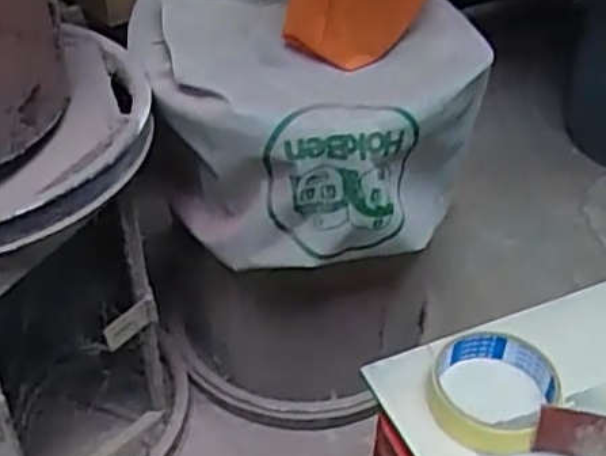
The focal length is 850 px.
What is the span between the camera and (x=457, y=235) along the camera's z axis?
1.070m

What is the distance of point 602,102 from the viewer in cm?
115.8

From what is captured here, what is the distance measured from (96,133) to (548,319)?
1.182 feet

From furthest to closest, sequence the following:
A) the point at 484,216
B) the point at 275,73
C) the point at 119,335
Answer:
the point at 484,216
the point at 119,335
the point at 275,73

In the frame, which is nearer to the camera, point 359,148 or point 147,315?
point 359,148

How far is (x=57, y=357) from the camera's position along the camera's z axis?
0.761m

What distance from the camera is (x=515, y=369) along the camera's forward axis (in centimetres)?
57.1

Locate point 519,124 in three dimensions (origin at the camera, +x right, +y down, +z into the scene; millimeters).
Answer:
(317, -151, 1230)

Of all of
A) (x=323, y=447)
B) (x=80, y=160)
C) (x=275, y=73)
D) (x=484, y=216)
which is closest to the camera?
(x=80, y=160)

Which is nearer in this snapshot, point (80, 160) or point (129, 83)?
point (80, 160)

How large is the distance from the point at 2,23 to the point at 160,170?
1.029 ft

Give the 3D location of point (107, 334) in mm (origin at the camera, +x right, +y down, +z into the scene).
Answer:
(-167, 91, 734)

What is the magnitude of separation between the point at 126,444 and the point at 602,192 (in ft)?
2.335

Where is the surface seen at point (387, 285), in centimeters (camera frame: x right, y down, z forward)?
(8.4, 5.8, 84.8)

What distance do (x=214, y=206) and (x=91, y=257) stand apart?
0.366 ft

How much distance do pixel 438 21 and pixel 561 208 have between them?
49.0 centimetres

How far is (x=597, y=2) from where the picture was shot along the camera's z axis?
3.645 ft

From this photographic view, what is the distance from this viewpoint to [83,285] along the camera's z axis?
73.1cm

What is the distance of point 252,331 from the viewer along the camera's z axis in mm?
937

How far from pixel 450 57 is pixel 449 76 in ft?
0.102

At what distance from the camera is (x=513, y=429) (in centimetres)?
52.4

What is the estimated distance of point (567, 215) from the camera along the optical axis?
3.703 feet

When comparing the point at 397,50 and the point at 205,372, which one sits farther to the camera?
the point at 205,372
